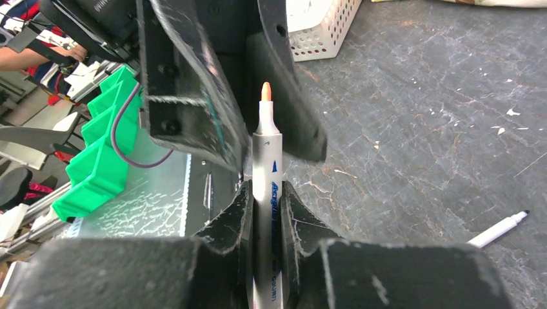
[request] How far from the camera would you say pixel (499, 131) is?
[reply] 11.6 in.
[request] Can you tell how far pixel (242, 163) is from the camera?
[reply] 4.0 in.
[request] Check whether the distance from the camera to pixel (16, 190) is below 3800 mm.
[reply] Yes.
